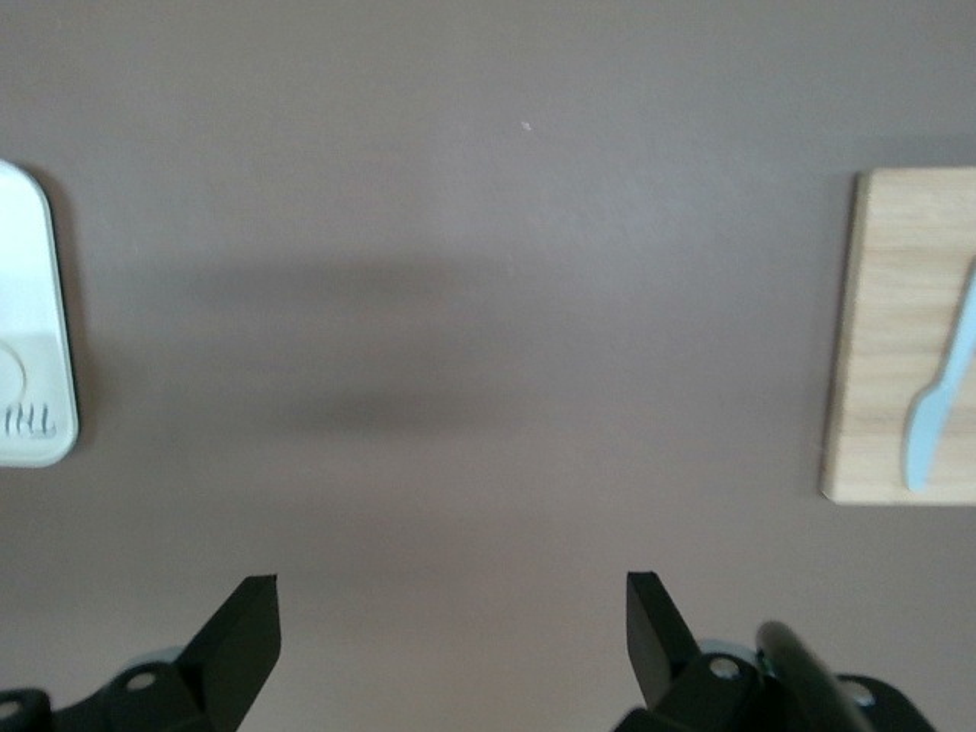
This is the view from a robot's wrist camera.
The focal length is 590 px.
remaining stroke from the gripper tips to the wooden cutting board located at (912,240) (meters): 0.246
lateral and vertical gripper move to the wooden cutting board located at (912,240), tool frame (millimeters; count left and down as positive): [-300, -119]
